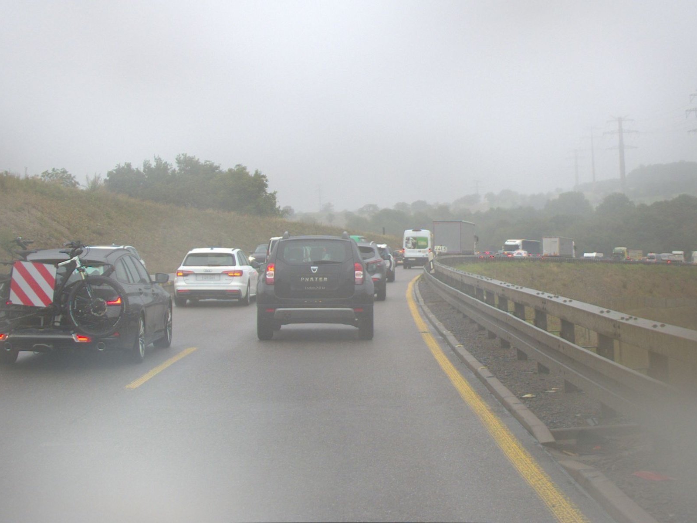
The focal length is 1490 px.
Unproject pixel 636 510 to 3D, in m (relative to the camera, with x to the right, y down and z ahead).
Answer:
(1.55, 1.33, 8.05)

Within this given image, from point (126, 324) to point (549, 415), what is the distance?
19.6ft

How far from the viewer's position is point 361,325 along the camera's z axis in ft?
73.2

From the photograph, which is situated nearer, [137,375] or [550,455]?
[550,455]

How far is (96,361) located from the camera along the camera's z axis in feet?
54.8

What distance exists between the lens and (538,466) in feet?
33.2

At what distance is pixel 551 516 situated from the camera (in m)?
8.31

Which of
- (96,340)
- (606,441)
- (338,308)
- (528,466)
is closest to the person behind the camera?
(528,466)

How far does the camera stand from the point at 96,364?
54.6 feet

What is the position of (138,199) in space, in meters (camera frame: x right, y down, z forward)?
(-2.37, -0.69, 16.79)

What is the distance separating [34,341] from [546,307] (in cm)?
567

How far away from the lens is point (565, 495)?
893 centimetres

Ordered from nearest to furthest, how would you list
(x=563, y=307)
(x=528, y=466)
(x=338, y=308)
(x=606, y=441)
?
1. (x=528, y=466)
2. (x=606, y=441)
3. (x=563, y=307)
4. (x=338, y=308)

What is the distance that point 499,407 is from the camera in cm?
1354

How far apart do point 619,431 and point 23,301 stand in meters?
7.75

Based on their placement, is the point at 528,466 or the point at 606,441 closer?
the point at 528,466

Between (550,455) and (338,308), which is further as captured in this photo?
(338,308)

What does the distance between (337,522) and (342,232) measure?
46.0ft

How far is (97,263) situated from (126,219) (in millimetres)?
798

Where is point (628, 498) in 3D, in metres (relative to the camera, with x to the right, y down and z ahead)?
(1.57, 1.32, 8.35)

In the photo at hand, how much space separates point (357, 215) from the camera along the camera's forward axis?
2206 cm

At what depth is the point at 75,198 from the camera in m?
16.7

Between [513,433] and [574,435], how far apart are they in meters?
0.74
